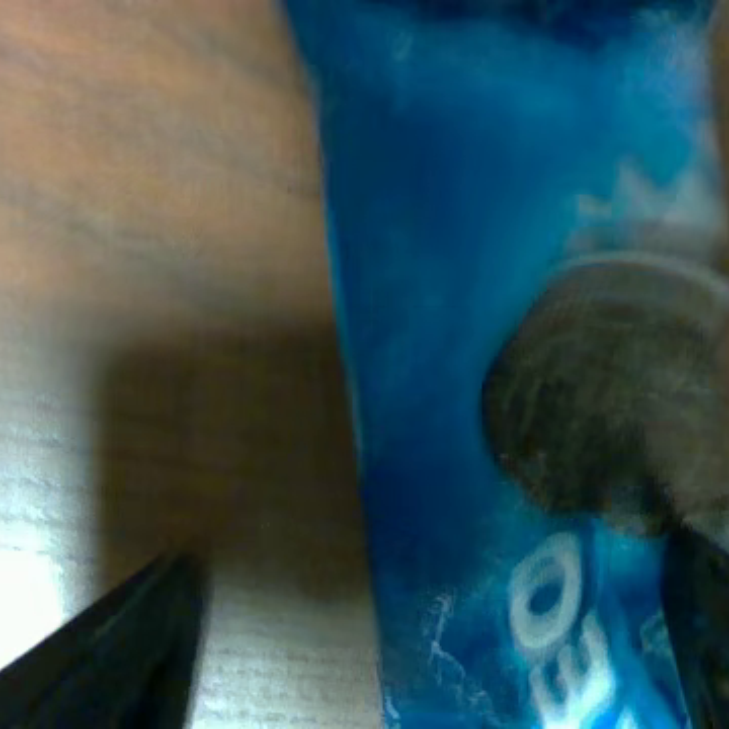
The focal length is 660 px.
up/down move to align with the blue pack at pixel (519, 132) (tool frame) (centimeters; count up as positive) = 6.2
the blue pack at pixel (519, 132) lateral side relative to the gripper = right
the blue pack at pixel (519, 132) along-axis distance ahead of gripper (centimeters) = 2.6
